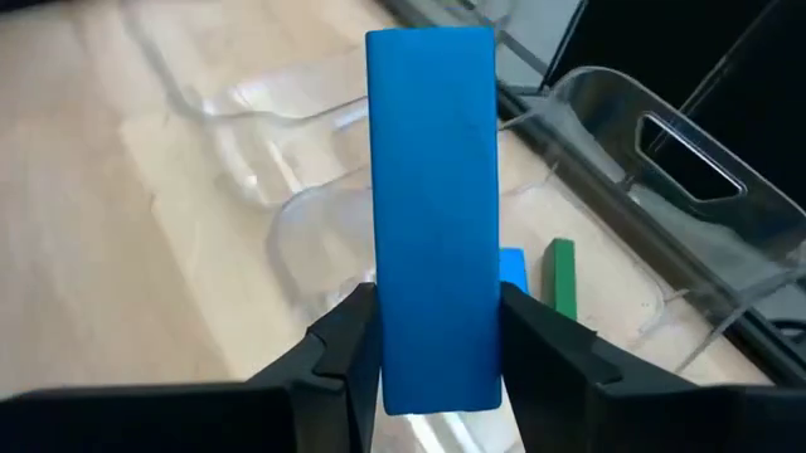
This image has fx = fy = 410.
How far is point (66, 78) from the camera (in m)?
0.38
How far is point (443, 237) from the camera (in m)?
0.10
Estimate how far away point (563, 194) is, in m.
0.35
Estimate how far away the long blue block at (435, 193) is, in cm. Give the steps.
True size ≈ 8.9 cm
Edge pixels: (429, 27), (445, 411)
Size in the image = √((445 − 429)² + (411 − 27)²) = 384 px
Distance = focal length × true size ÷ size in the image = 410 × 8.9 ÷ 384 = 9.5 cm
